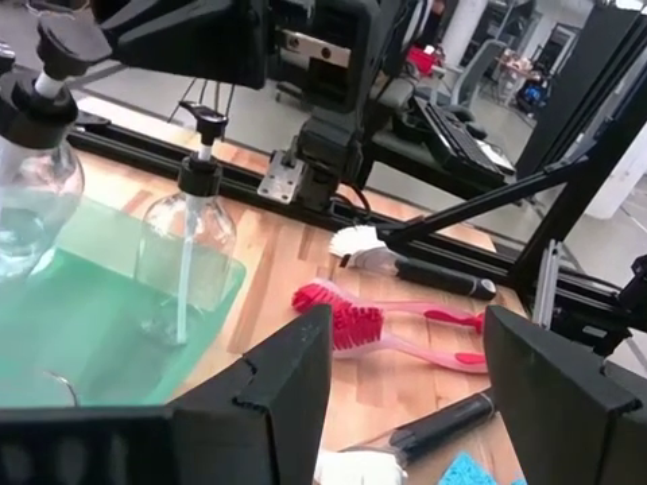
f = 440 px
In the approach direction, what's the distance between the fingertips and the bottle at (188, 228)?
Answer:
~231 mm
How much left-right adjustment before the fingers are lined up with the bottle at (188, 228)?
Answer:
left by 155 mm
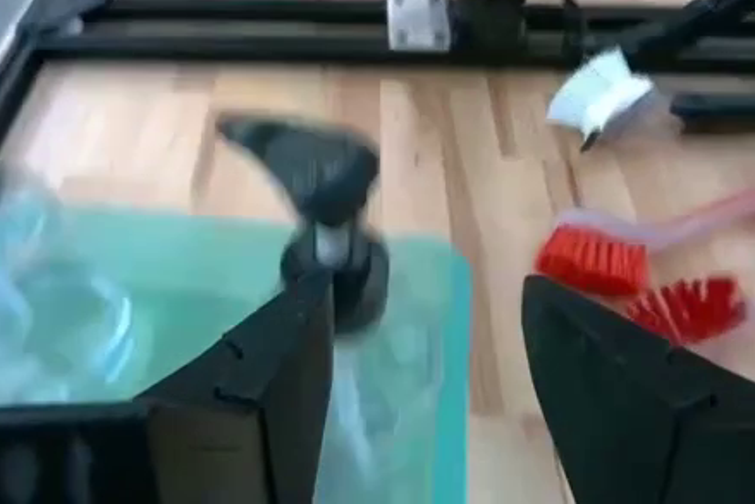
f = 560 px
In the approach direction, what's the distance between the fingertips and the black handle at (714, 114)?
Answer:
~318 mm
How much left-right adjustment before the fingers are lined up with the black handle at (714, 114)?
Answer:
right by 237 mm
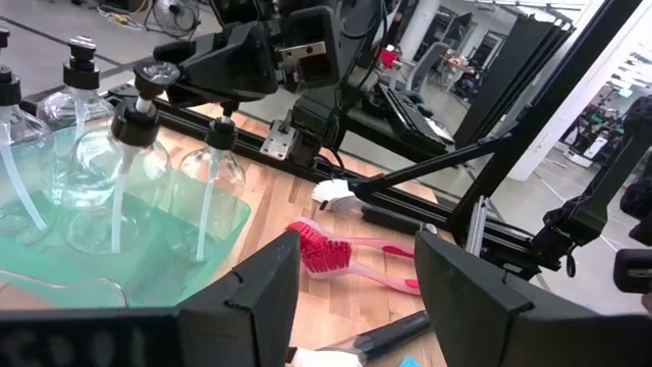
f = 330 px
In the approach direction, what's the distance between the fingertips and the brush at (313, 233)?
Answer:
~332 mm
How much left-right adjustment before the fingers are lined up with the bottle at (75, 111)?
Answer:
left by 284 mm
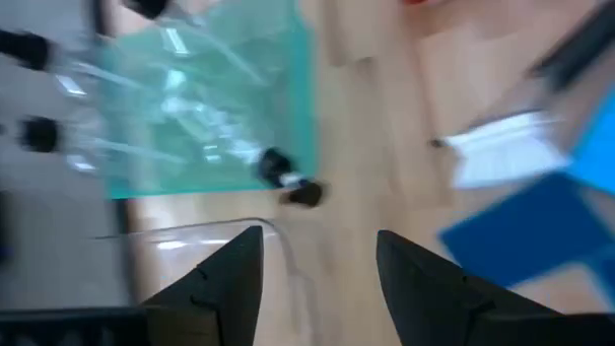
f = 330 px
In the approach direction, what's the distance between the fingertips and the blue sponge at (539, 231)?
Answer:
~132 mm
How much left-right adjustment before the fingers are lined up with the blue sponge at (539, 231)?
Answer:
right by 183 mm
